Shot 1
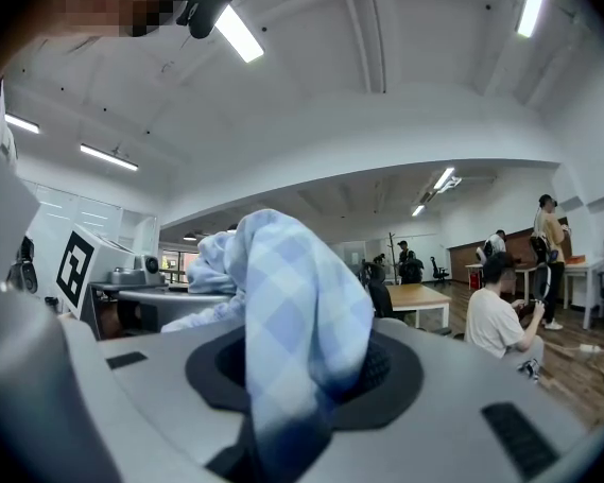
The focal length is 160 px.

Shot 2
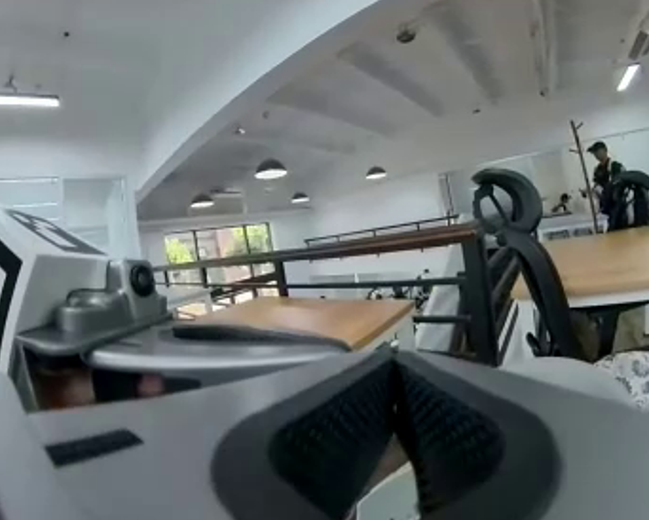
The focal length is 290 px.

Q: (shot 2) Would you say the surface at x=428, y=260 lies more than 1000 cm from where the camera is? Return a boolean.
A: False
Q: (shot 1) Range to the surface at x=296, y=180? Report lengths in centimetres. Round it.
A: About 182 cm
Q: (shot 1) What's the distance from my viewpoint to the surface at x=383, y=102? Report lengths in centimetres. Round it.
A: About 147 cm
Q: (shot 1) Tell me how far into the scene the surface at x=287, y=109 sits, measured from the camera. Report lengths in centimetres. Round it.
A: About 202 cm
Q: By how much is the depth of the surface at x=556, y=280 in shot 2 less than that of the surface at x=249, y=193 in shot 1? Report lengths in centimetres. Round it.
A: 173 cm
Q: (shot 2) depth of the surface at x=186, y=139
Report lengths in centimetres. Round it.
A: About 243 cm
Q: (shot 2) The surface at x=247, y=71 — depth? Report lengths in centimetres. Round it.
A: About 168 cm
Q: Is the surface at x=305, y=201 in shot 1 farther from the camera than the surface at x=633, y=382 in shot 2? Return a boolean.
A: True
